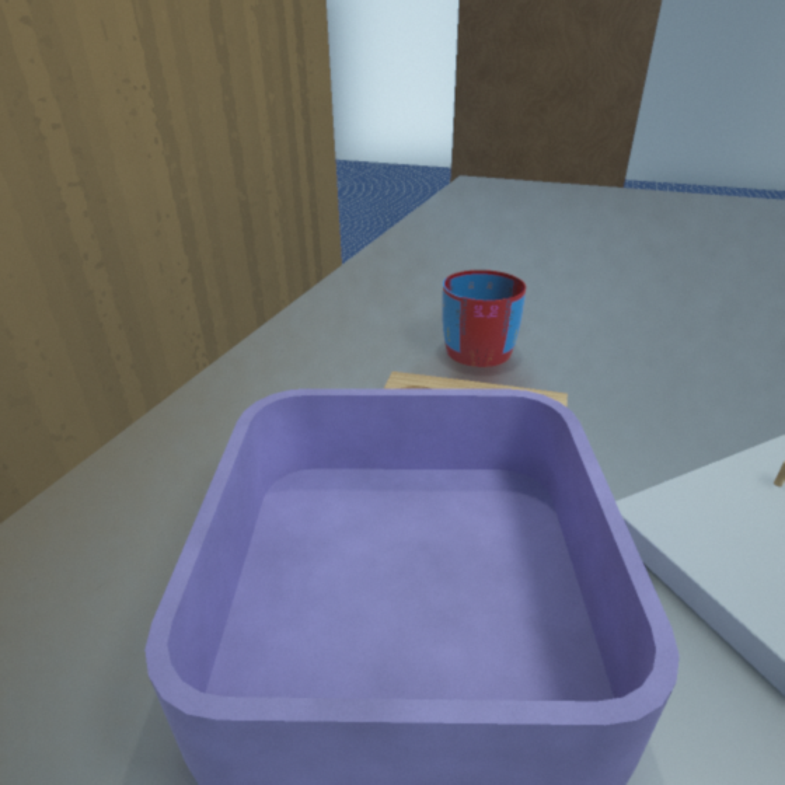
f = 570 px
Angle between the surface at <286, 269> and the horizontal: 90 deg
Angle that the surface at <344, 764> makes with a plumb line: 0 deg
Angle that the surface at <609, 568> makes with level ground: 90 deg
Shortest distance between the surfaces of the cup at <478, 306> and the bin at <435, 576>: 0.125 m
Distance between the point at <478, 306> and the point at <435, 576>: 0.231 m
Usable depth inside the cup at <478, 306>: 0.059 m
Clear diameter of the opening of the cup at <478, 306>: 0.067 m
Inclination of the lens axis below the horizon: 33 deg
